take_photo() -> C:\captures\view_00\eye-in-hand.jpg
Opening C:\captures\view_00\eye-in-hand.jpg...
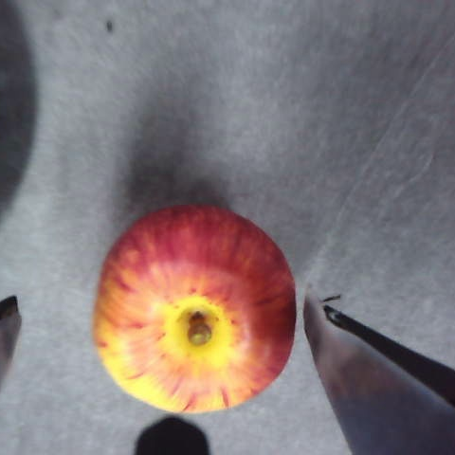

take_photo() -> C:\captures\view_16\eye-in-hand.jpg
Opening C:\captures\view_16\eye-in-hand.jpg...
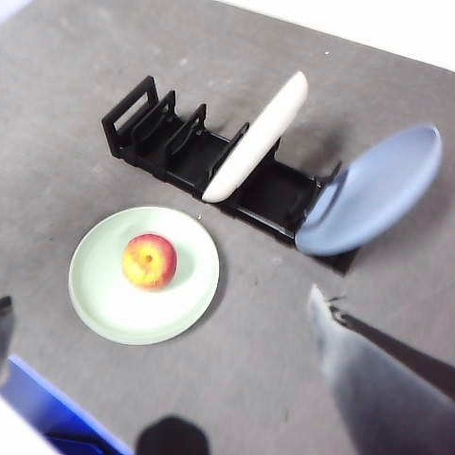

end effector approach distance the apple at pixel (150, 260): 14in
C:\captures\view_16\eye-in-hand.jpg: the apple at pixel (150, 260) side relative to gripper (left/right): left
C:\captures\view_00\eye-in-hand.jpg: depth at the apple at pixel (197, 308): 5in
